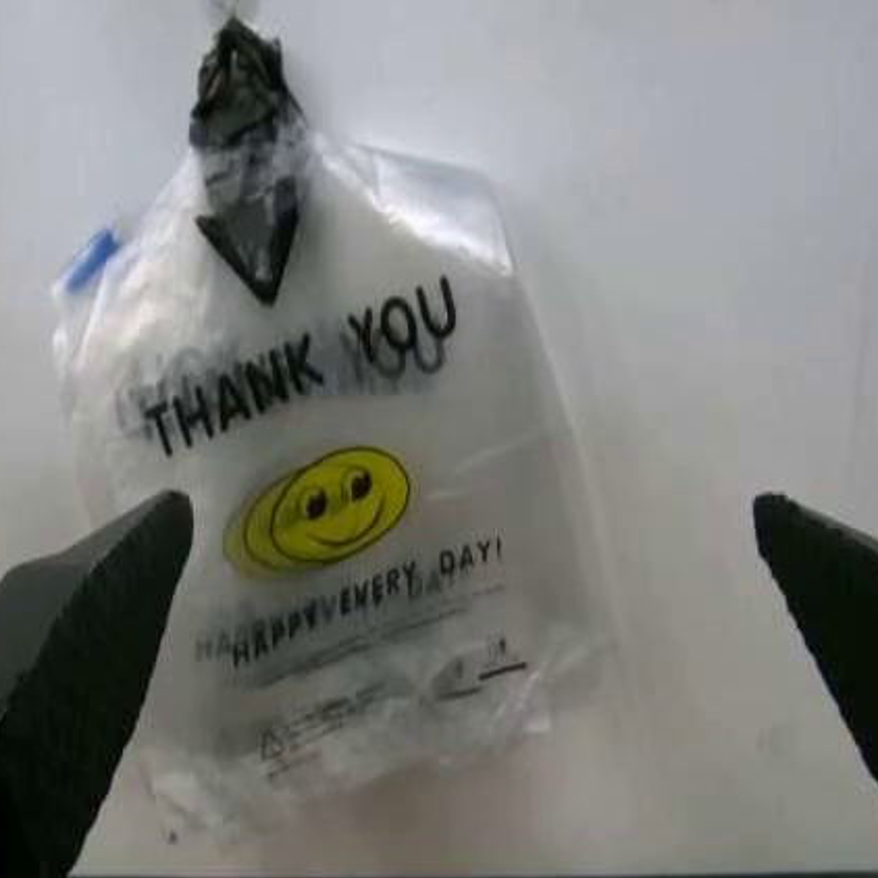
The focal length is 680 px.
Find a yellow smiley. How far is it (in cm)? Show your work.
Location: (325, 510)
Edge pixels: (231, 556), (405, 473)
Span in the image = √((405 - 231)² + (556 - 473)²) = 193 px
Real span ≈ 13.9 cm
Distance from the camera = focal length × real span / span in the image = 680 × 13.9 / 193 = 49.0 cm
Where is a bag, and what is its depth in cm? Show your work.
Location: (302, 348)
Edge pixels: (80, 458), (544, 359)
Span in the image = √((544 - 80)² + (458 - 359)²) = 474 px
Real span ≈ 34.1 cm
Distance from the camera = focal length × real span / span in the image = 680 × 34.1 / 474 = 48.9 cm
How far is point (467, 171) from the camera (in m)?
0.457
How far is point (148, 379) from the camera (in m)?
0.484
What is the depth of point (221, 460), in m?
0.491
